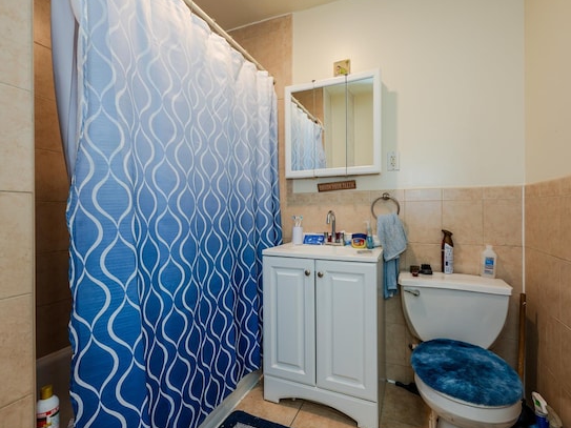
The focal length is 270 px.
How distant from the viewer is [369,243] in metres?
1.54

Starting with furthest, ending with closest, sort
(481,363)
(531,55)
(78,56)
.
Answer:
(531,55)
(481,363)
(78,56)

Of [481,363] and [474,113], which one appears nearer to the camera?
[481,363]

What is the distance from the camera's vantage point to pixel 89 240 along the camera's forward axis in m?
0.79

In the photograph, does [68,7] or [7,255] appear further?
[68,7]

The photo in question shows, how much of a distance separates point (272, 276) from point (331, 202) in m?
0.64

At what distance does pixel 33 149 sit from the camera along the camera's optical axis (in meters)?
0.65

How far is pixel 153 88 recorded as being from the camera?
1011 millimetres

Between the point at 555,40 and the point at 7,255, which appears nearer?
the point at 7,255

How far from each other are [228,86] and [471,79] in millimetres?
1330

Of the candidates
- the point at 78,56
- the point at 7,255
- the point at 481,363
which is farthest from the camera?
the point at 481,363

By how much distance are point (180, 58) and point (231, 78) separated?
0.37 meters

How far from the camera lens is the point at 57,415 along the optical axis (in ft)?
2.32

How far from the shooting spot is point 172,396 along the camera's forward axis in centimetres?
107

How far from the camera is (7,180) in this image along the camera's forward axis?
0.60 m

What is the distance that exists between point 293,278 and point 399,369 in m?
0.90

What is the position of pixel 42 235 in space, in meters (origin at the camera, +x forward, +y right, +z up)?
(1.47, -1.34, -0.12)

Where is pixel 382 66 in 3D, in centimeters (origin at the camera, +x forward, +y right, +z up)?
(163, 60, 91)

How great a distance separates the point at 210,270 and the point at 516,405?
127cm

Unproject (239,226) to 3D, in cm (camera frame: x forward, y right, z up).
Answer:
(150, -26, -7)

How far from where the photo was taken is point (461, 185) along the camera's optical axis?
58.1 inches

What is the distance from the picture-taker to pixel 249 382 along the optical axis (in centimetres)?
164

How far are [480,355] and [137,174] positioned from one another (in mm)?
1551
